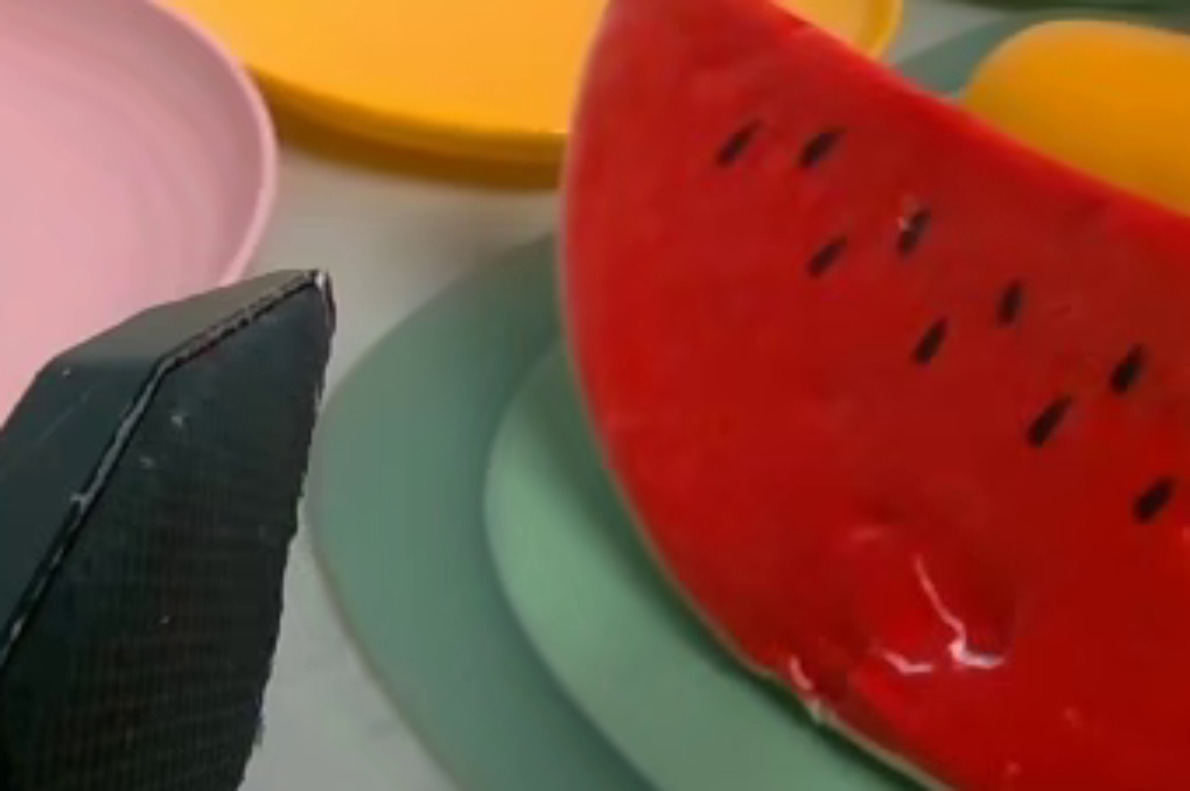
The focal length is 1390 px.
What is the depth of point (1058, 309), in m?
0.162
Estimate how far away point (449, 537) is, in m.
0.197
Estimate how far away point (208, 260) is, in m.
0.228
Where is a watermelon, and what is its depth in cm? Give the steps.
Position in the image: (946, 425)
Endpoints: (854, 741), (1128, 197)
Span in pixels = √((1128 − 854)² + (741 − 197)²) = 609 px
Real span ≈ 7.3 cm
Distance = focal length × real span / span in pixels = 1390 × 7.3 / 609 = 16.7 cm
